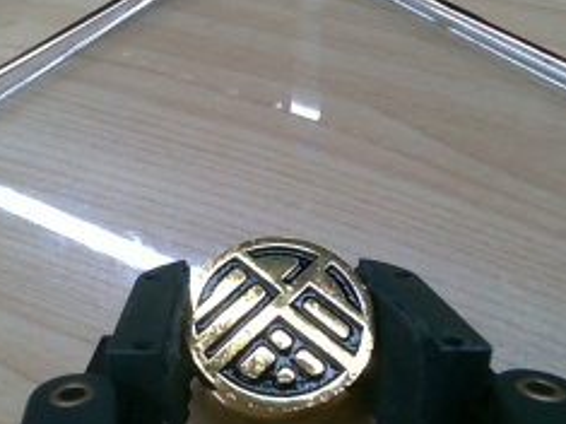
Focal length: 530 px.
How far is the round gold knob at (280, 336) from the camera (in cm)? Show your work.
Actual span ≈ 3.0 cm
Endpoints: (280, 239), (280, 413)
Span in the image = 413 - 239 = 174 px
Depth = focal length × actual span / span in the image = 530 × 3.0 / 174 = 9.1 cm
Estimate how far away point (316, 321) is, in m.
0.086
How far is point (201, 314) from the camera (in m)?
0.089
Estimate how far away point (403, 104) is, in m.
0.154
